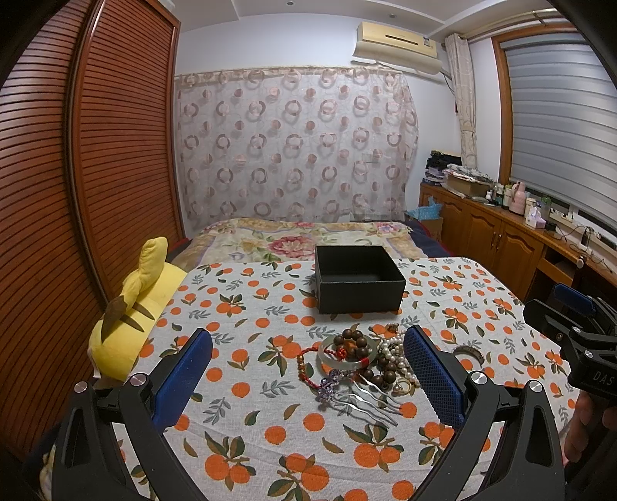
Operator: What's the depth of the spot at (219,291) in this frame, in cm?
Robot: 39.8 cm
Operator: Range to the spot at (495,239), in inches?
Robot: 48.9 in
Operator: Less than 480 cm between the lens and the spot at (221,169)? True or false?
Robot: true
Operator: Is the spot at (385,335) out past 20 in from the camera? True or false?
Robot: false
